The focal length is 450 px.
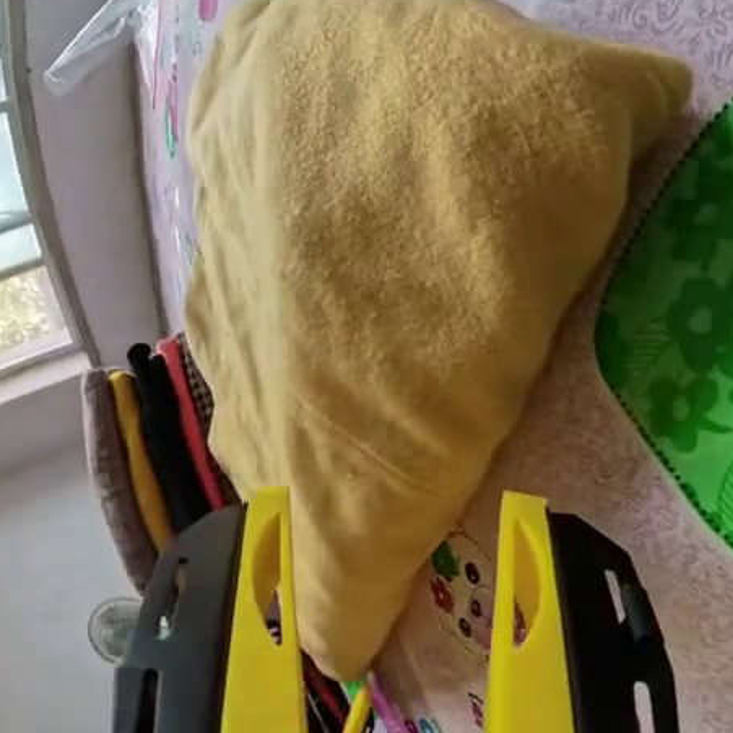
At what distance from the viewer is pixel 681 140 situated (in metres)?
0.101

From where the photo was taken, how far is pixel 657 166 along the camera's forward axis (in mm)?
109

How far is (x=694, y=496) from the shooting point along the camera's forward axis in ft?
0.340

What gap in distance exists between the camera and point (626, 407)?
4.90 inches

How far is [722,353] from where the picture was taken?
98mm

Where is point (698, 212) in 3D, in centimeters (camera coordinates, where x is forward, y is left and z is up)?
(10.1, -8.5, 4.6)

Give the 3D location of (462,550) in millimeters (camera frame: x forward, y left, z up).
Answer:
(205, -47, -88)

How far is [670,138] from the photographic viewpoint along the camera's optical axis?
0.104m

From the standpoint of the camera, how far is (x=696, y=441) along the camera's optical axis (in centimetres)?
10.5

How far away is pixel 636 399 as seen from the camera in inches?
4.79

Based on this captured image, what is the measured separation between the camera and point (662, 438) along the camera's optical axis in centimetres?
11.5
